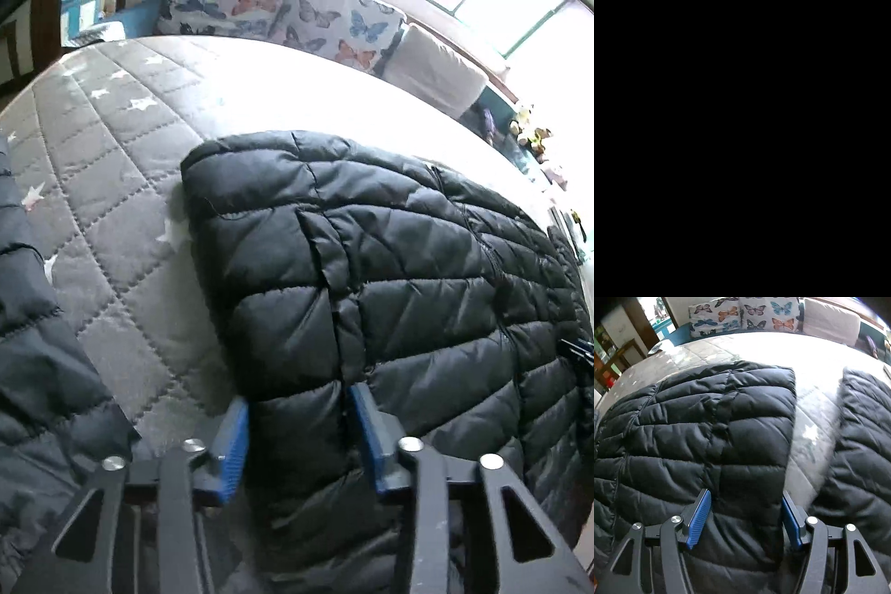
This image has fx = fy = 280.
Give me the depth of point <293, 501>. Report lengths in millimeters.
98 mm
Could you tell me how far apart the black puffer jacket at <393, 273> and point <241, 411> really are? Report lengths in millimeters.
100 mm
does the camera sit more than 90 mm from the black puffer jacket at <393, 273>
yes
